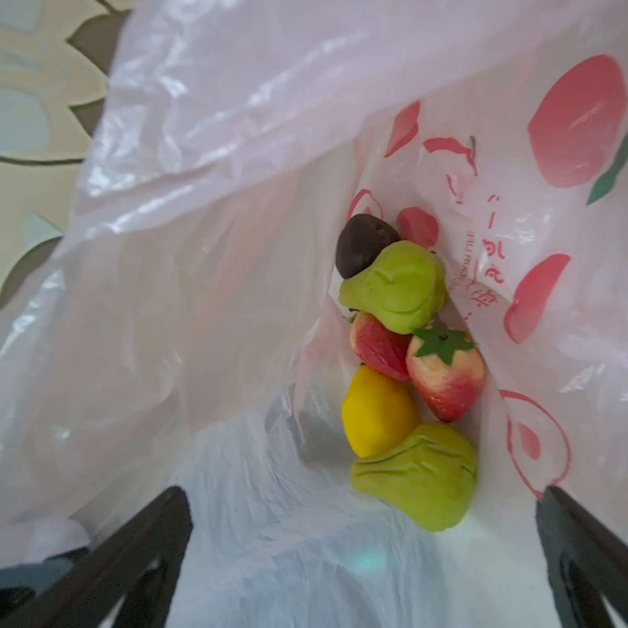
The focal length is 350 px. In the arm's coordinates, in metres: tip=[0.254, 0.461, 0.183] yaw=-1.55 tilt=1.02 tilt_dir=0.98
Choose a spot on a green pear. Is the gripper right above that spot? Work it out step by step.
Green pear: pixel (399, 289)
Going straight down, the gripper lands at: (581, 417)
Gap right in the picture ≈ -0.108 m
Gap up in the picture ≈ 0.067 m
Picture right, in the arm's axes = (cos(yaw), sin(yaw)) = (cos(-1.55), sin(-1.55)) = (0.021, -1.000)
Picture up, in the arm's axes = (-sin(yaw), cos(yaw)) = (1.000, 0.021)
Move = gap right × picture right + gap up × picture up = -0.108 × (0.021, -1.000) + 0.067 × (1.000, 0.021) = (0.065, 0.109) m
New position = tip + move = (0.254, 0.461) + (0.065, 0.109) = (0.319, 0.570) m
Distance to move = √(0.065² + 0.109²) = 0.127 m
Lined up (within 0.02 m)? 0.127 ≥ 0.02, so no
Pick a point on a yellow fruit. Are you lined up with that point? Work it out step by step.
Yellow fruit: pixel (381, 419)
Going straight down, the gripper lands at: (581, 417)
Gap right in the picture ≈ -0.147 m
Gap up in the picture ≈ -0.030 m
Picture right, in the arm's axes = (cos(yaw), sin(yaw)) = (cos(-1.55), sin(-1.55)) = (0.021, -1.000)
Picture up, in the arm's axes = (-sin(yaw), cos(yaw)) = (1.000, 0.021)
Move = gap right × picture right + gap up × picture up = -0.147 × (0.021, -1.000) + (-0.030) × (1.000, 0.021) = (-0.033, 0.146) m
New position = tip + move = (0.254, 0.461) + (-0.033, 0.146) = (0.221, 0.607) m
Distance to move = √((-0.033)² + 0.146²) = 0.150 m
Lined up (within 0.02 m)? 0.150 ≥ 0.02, so no
